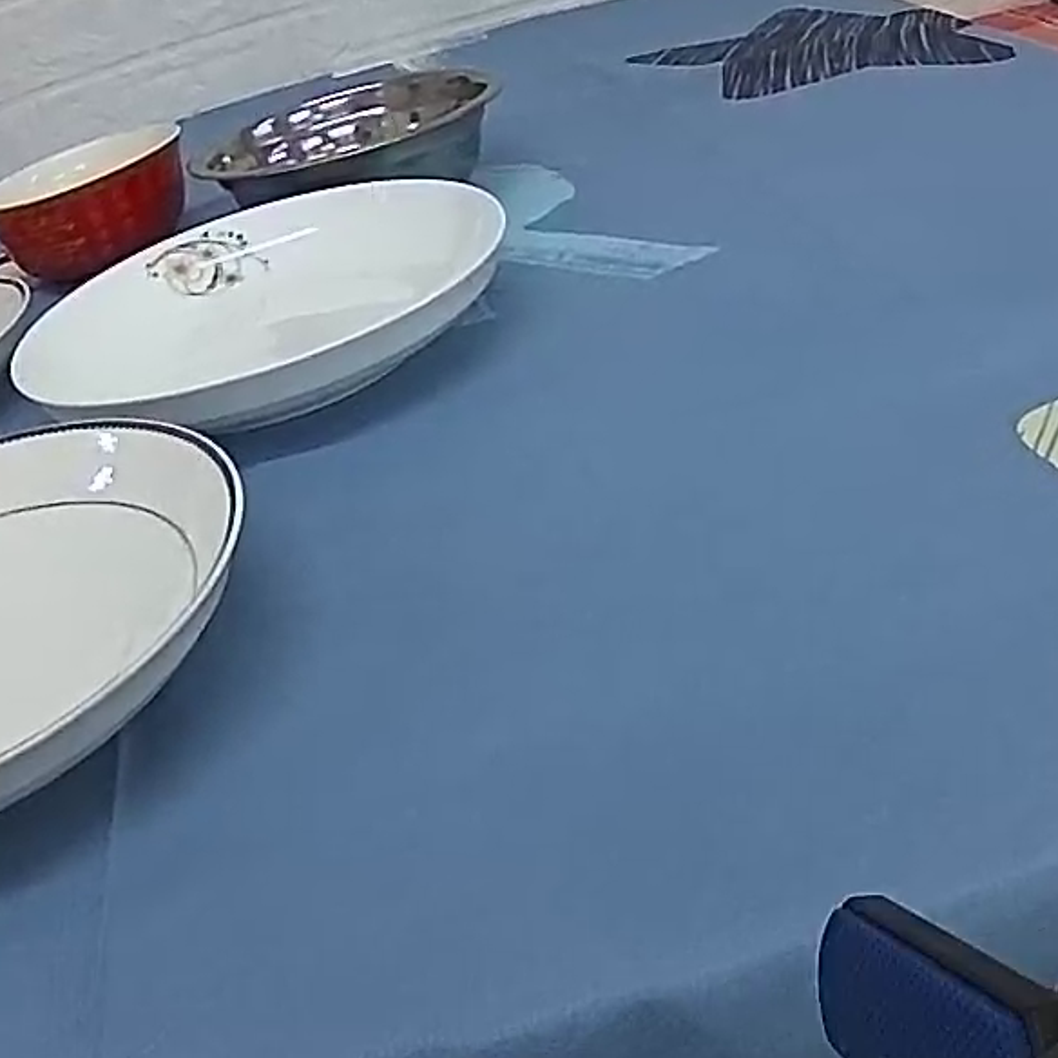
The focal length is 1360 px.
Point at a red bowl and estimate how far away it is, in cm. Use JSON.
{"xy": [84, 209], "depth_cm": 59.2}
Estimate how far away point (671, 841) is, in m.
0.23
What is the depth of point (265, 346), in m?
0.49
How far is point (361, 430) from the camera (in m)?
0.41
